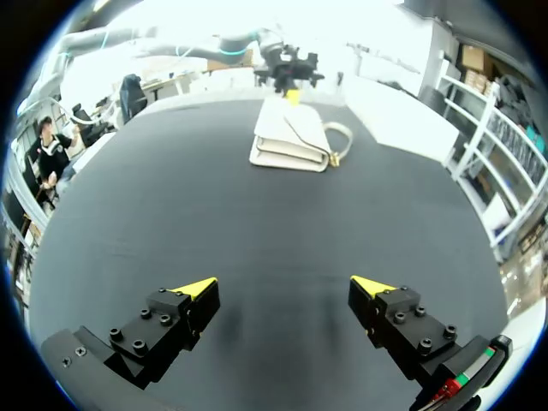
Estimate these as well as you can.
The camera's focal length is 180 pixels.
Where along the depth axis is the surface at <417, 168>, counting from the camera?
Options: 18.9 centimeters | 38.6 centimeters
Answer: 38.6 centimeters
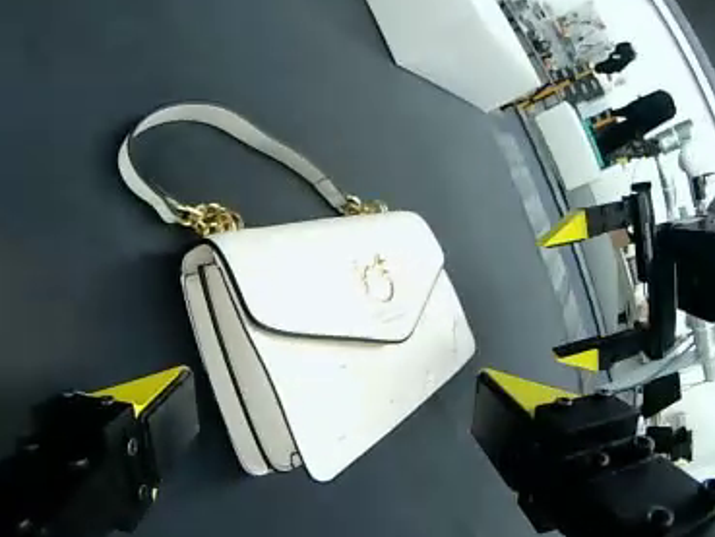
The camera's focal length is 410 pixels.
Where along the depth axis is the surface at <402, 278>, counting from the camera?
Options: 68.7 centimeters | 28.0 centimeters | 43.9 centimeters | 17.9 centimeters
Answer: 28.0 centimeters
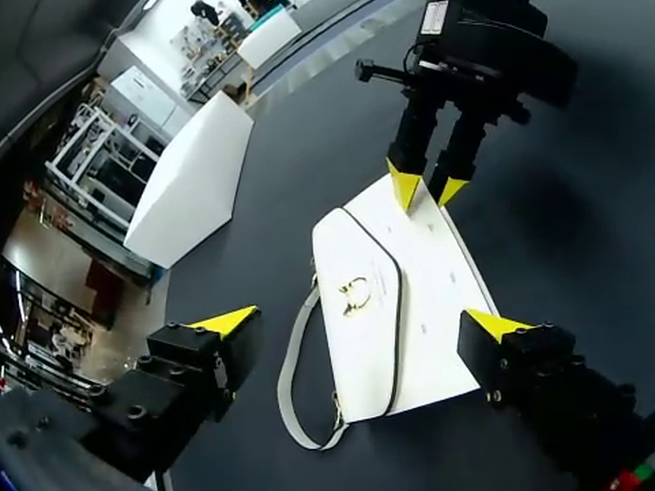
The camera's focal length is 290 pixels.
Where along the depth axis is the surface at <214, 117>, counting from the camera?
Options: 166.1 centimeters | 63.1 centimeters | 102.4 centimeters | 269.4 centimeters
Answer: 63.1 centimeters
